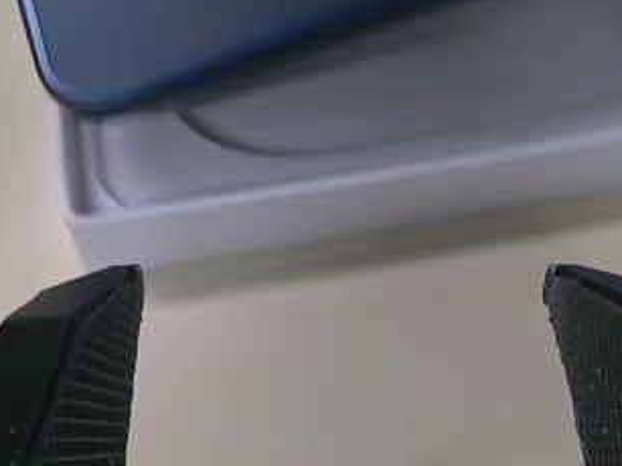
How far is the point at (590, 217) from me, looking through this camera?
That's 17.6 cm.
Depth-wise, how much farther is the point at (308, 35) than the point at (69, 377)?
Approximately 7.9 cm.
Give me the depth of the point at (596, 448).
Somewhere near 9.0 cm.
